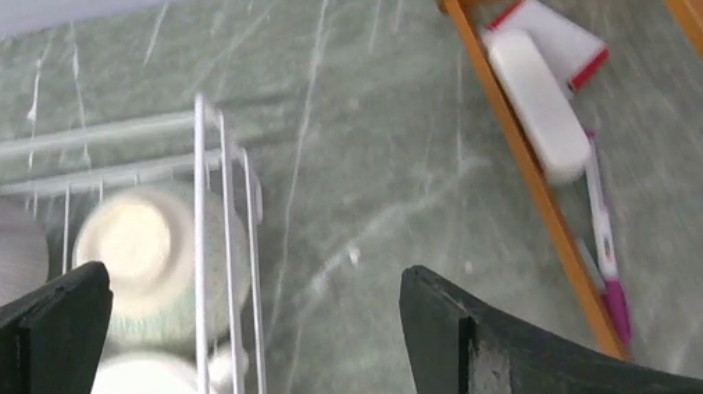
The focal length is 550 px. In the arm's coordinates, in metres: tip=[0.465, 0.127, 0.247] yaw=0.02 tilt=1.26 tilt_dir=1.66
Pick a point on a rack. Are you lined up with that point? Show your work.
Rack: at (60, 200)
Going straight down, the gripper lands at: (346, 358)
Offset right in the picture ≈ -0.225 m
Offset up in the picture ≈ 0.128 m
Picture right, in the arm's axes = (cos(yaw), sin(yaw)) = (cos(0.02), sin(0.02)) = (1.000, 0.020)
Picture up, in the arm's axes = (-sin(yaw), cos(yaw)) = (-0.020, 1.000)
Move = offset right · picture right + offset up · picture up = -0.225 · (1.000, 0.020) + 0.128 · (-0.020, 1.000) = (-0.228, 0.123) m
New position = tip + move = (0.465, 0.127) + (-0.228, 0.123) = (0.237, 0.250) m
Length of the move = √((-0.228)² + 0.123²) = 0.259 m
Lined up (within 0.02 m)? 0.259 ≥ 0.02, so no
